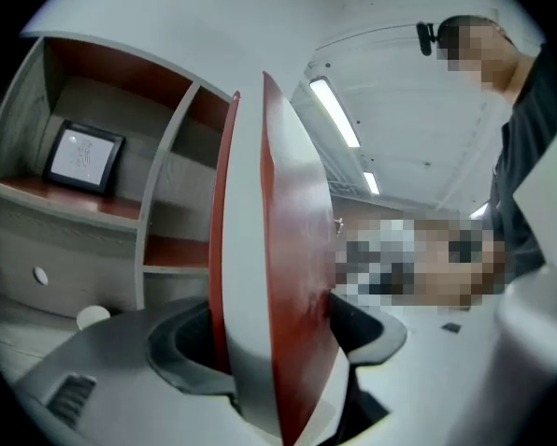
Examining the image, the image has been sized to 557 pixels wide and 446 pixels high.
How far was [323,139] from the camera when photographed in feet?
8.440

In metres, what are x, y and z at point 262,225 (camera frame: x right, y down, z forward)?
(-0.007, 0.001, 0.062)

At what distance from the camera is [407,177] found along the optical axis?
2442 millimetres

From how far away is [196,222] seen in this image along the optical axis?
32.2 cm

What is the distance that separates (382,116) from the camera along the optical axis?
141.2 cm

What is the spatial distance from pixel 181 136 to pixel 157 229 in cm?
20.9

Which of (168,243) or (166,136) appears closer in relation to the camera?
(166,136)

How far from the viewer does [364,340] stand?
0.064m

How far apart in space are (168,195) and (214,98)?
8.42 inches

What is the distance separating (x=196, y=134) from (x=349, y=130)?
1.966 m

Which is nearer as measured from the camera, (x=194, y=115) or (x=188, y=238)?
(x=194, y=115)

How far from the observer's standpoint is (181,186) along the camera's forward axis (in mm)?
276

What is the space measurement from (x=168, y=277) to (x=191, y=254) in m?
0.139

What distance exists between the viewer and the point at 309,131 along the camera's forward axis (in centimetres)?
246.8

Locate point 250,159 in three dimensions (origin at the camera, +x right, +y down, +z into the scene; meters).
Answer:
(-0.015, -0.035, 0.072)

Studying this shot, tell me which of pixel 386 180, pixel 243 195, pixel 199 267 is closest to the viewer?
pixel 243 195

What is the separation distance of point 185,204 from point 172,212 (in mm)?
35

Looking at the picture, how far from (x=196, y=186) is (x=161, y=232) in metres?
0.133

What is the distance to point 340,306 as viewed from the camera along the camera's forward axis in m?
0.095

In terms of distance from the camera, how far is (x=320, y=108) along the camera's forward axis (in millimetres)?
1779

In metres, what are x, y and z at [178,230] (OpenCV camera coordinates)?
(-0.237, 0.018, 0.295)

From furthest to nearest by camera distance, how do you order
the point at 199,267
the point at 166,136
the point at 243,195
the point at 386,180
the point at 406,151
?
the point at 386,180
the point at 406,151
the point at 199,267
the point at 166,136
the point at 243,195

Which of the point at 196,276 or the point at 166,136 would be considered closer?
the point at 166,136
